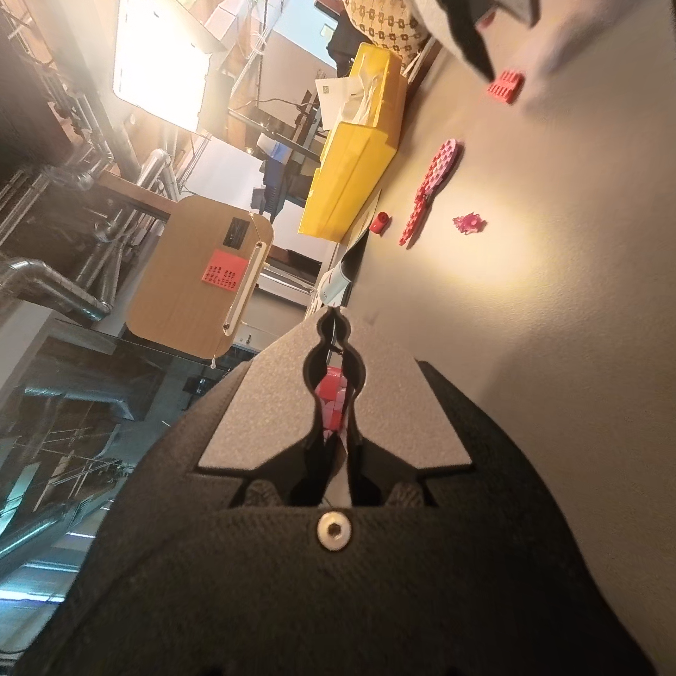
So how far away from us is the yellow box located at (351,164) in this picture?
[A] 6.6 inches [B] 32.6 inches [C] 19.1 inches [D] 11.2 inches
[C] 19.1 inches
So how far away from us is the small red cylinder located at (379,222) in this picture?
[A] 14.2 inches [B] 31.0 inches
[A] 14.2 inches
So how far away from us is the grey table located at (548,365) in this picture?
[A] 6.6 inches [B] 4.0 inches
[B] 4.0 inches
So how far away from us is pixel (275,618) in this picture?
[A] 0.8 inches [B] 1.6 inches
[B] 1.6 inches
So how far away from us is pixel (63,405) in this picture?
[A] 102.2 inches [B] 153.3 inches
[B] 153.3 inches
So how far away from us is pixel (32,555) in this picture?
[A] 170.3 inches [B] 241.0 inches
[A] 170.3 inches
